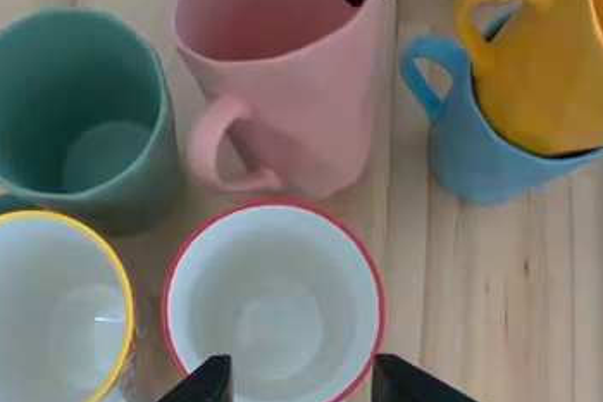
Q1. Quick one: is the yellow-rimmed white mug located at (28,321) leftward of the tool tip?
A1. Yes.

Q2. The blue mug located at (467,138) sideways from the fingers: how far? (in centimeters) A rough figure will do. Number only. Count right as positive.
A2. +10

Q3. Within 5 centimetres, is the end effector aimed at the red-rimmed white mug located at (273,313)?
A3. No.

Q4. Could you work out how far sideways the hand must move to line up with the green mug located at (66,118)? (in centimeters) A rough figure will do. Number only. Positive means right.
A4. -12

Q5. In gripper-forward terms, how far away is the yellow-rimmed white mug located at (28,321) from the tips? (in centimeters) A rough figure will do. Number only.
A5. 16

